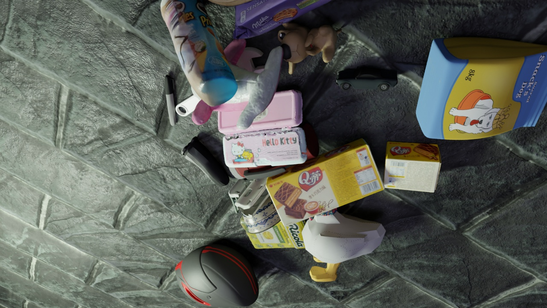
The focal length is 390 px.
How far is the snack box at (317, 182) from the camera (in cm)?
84.7
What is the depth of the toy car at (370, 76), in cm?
73.2
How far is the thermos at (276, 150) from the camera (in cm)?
87.4
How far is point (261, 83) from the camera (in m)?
0.68
